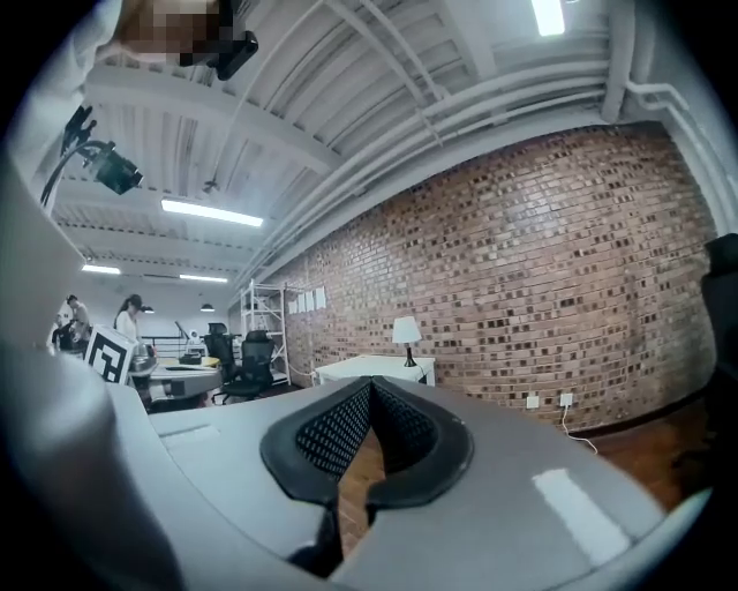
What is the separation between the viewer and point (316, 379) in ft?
7.830

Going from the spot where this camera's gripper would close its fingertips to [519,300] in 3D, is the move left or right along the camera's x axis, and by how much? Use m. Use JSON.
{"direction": "right", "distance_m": 1.042}

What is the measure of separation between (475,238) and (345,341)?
1.716m

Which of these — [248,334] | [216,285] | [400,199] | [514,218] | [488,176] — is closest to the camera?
[514,218]

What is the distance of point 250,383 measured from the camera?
1.709m

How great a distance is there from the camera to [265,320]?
11.430 ft

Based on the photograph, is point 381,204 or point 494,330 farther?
point 381,204

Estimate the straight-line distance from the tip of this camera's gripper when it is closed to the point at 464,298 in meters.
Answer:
1.355

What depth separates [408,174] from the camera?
5.304ft

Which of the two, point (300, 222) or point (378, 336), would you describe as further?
point (300, 222)

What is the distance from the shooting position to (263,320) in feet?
10.171

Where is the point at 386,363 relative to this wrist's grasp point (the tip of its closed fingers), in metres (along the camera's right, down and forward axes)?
(0.149, 0.559, 1.292)

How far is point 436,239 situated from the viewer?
1418 mm

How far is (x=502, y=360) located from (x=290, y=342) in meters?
3.121

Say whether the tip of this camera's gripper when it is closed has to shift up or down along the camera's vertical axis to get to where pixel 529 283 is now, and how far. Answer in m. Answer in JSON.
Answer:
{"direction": "up", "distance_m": 0.098}

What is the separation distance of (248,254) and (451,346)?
15.777 feet

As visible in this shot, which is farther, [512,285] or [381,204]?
[381,204]

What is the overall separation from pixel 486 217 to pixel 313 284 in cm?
230.1

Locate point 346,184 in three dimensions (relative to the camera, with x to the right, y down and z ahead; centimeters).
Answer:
(-24.6, -111.6, 167.4)

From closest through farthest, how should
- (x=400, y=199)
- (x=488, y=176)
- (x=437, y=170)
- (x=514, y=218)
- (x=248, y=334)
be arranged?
(x=514, y=218) → (x=488, y=176) → (x=437, y=170) → (x=400, y=199) → (x=248, y=334)

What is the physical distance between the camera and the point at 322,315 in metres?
2.359

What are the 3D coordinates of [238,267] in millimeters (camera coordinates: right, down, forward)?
(-3967, -686, 4526)

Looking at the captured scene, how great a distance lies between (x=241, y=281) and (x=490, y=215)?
5872 millimetres

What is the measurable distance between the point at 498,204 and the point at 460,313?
2.959 feet

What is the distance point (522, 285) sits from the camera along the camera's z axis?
0.985 meters

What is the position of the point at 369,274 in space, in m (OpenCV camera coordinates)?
(-0.004, -0.171, 1.867)

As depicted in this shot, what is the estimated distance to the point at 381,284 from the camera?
1759mm
